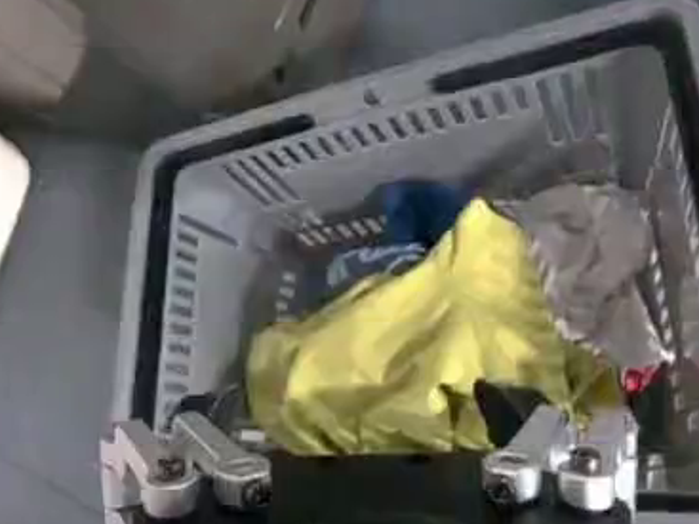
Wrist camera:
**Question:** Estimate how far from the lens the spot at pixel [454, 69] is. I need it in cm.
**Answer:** 32.5

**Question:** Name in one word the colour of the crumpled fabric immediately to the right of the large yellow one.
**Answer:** Grey

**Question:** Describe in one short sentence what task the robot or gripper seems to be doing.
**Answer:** It seems to be picking up or placing cloth items in a laundry basket.

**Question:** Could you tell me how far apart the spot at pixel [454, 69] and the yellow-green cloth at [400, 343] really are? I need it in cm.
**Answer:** 14.6

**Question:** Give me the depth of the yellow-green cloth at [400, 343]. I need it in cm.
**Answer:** 33.7

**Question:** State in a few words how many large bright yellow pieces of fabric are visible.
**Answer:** Just one

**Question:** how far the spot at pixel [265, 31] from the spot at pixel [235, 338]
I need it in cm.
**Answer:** 23.7

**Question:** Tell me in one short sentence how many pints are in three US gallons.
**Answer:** Three US gallons is 24 US pints.

